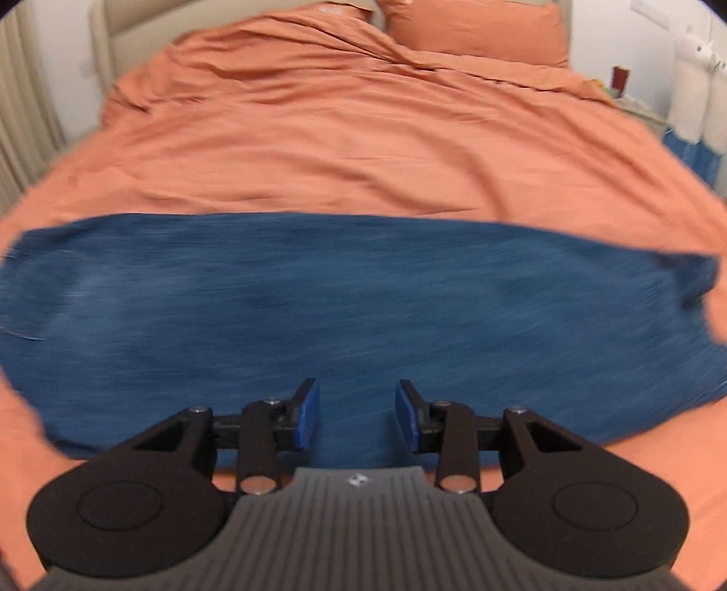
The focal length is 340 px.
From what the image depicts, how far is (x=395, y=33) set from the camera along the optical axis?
32.08 inches

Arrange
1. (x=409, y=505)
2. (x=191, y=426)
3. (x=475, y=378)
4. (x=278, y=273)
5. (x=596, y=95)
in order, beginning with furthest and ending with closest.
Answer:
(x=596, y=95), (x=278, y=273), (x=475, y=378), (x=191, y=426), (x=409, y=505)

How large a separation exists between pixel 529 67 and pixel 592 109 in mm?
271

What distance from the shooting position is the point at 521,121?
456mm

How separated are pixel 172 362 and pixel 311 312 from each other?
0.12 meters

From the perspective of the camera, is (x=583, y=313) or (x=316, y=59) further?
(x=316, y=59)

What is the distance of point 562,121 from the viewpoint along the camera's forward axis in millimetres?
457

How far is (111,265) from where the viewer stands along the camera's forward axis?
306 mm

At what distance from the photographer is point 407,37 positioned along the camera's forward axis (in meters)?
0.79

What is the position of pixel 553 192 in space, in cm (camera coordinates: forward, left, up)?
(32.9, -22.3, 13.0)

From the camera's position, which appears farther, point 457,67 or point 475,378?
point 457,67

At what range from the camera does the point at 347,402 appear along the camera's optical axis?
0.20 metres

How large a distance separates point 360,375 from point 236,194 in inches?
10.91

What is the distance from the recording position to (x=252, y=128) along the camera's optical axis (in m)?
0.49

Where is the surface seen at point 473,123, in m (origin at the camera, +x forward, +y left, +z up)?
(0.454, -0.176, 0.283)

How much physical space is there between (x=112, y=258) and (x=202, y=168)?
0.642 ft

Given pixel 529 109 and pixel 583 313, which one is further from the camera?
pixel 529 109

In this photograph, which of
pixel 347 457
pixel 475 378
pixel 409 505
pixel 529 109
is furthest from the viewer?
pixel 529 109

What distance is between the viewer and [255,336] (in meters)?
0.24

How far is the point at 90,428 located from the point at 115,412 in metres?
0.03

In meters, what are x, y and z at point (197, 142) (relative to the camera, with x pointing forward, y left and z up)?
(0.486, 0.281, 0.280)

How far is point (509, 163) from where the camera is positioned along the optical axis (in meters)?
0.37

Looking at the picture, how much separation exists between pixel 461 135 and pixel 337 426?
1.374ft
